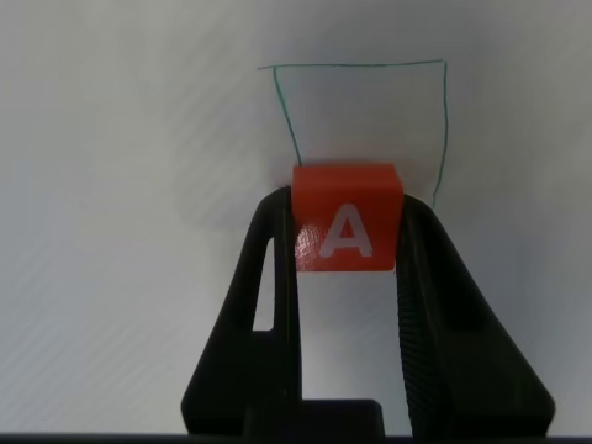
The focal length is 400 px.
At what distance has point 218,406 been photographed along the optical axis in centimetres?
6.5

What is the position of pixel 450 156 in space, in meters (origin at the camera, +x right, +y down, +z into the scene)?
(0.047, -0.020, 0.120)

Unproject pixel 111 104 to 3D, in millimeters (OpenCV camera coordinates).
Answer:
(-52, -34, 114)

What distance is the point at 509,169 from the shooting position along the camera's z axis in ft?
0.398

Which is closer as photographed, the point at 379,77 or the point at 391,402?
the point at 379,77

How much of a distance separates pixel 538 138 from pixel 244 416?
11.2cm

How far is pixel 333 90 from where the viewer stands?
0.367 feet

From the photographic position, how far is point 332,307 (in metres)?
0.144

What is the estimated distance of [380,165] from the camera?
116 mm

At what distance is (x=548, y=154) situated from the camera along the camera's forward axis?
119 mm

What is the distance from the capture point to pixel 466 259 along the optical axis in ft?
0.442

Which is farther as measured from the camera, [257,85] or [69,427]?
[69,427]

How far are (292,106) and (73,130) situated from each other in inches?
2.54

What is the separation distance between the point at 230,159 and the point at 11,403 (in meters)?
0.141

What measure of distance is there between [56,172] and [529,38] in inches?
5.60

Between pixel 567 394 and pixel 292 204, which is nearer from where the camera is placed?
pixel 292 204

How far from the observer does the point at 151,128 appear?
117mm

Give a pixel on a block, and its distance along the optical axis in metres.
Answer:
(344,221), 0.108 metres
